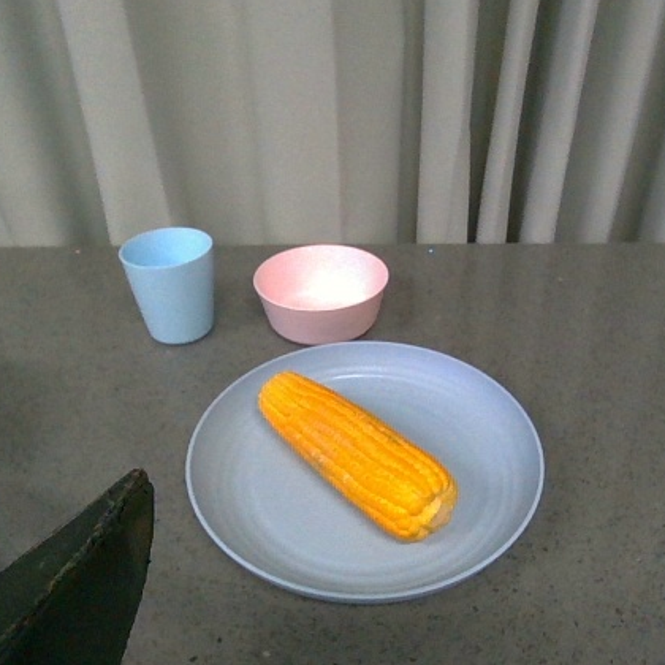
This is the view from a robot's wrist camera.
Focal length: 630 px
the plate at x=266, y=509 position wrt fingertips = left by 2.6 in / down by 8.3 in / forward by 8.1 in
